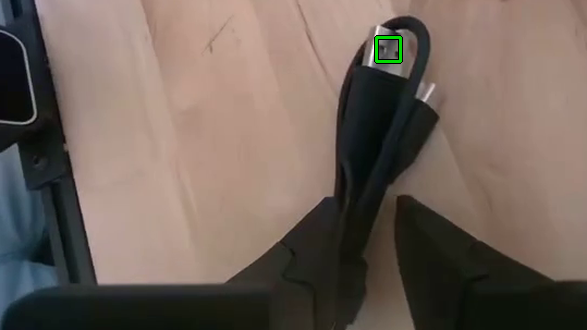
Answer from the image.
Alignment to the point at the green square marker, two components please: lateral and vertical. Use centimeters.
right 0.5, up 4.7
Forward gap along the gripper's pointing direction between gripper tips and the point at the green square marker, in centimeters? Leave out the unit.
1.3
